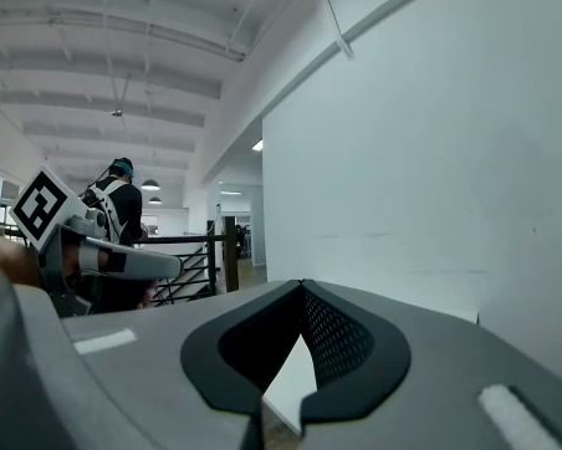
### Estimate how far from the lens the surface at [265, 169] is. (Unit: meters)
1.473 metres

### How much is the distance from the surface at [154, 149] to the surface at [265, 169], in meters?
4.630 metres

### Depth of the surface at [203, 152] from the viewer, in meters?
3.683 metres

